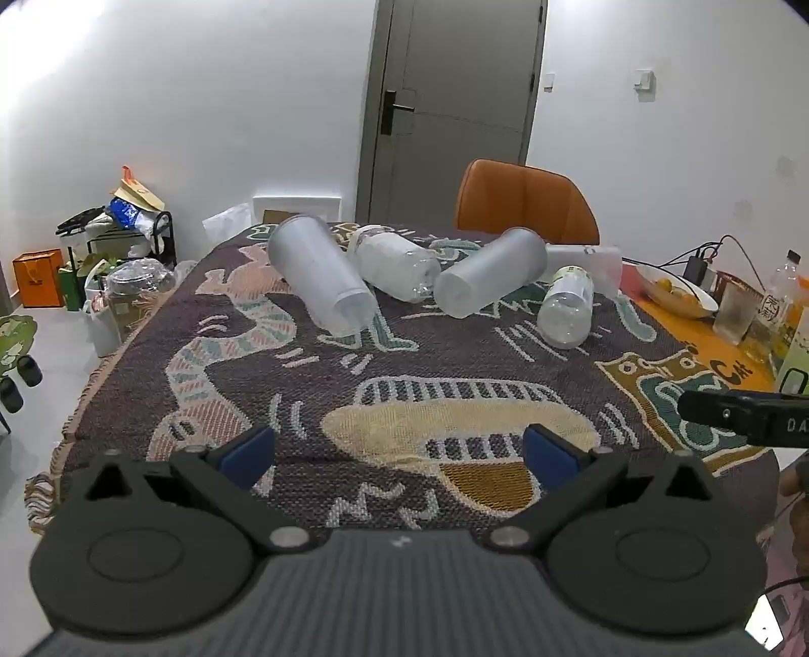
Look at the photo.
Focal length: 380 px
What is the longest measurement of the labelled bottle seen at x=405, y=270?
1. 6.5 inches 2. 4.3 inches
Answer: 2
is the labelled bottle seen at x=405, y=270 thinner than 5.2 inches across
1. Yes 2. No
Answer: 1
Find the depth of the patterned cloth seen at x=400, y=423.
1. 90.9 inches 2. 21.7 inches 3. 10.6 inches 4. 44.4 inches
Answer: 3
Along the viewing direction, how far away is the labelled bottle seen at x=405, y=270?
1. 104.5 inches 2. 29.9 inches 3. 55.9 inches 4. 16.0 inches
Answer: 4
